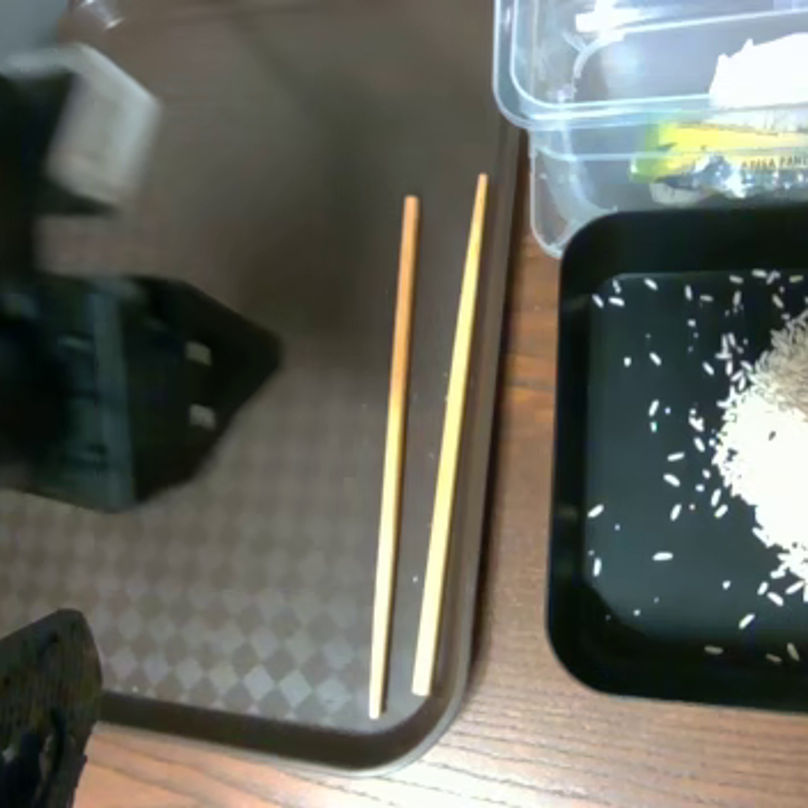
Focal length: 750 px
Question: In this image, how far are the gripper's fingertips from the thin wooden chopstick at [428, 641] (m)? Tell me briefly.
Answer: The thin wooden chopstick at [428, 641] is 0.224 m away.

Question: Shift the hand to face the dark brown plastic serving tray at [327, 95]: how much over and up or down (m)? Tell me briefly.
Answer: 0.071 m left and 0.059 m up in the gripper frame.

Question: How far does the hand need to go straight ahead to be even with the dark brown plastic serving tray at [327, 95] (m)? Tell me briefly.
Answer: Estimated 0.363 m.

Question: Is the shallow black rectangular tray at [636, 616] leftward or rightward of the gripper? Tell me briefly.
Answer: Should be right.

